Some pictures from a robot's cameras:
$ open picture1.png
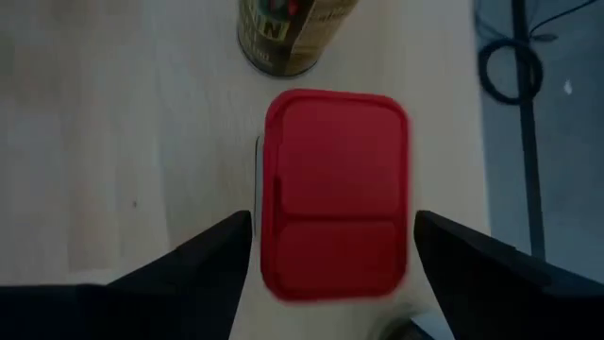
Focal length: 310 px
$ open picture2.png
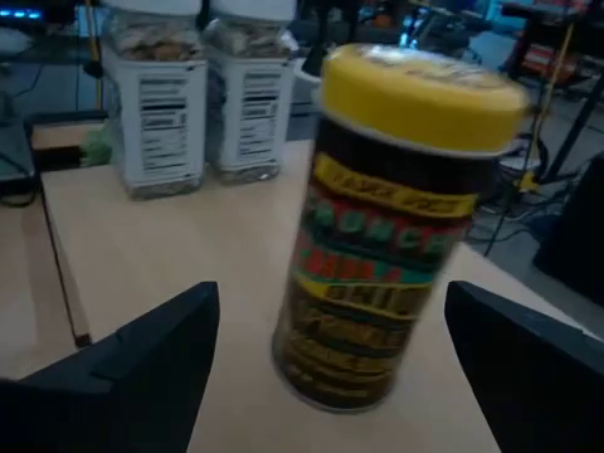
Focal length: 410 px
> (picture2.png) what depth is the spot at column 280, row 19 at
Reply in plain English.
I'd say 0.215 m.
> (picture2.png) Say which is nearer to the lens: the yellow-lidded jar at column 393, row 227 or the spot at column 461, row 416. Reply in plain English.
the yellow-lidded jar at column 393, row 227
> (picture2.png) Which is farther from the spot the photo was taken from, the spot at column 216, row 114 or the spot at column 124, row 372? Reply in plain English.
The spot at column 216, row 114 is the more distant one.
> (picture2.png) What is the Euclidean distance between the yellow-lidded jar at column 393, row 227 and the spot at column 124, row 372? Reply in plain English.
I get 0.070 m.
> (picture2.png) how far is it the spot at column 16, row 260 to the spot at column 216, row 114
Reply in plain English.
Close to 0.270 m.
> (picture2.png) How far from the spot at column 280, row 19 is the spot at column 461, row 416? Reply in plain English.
roughly 0.202 m
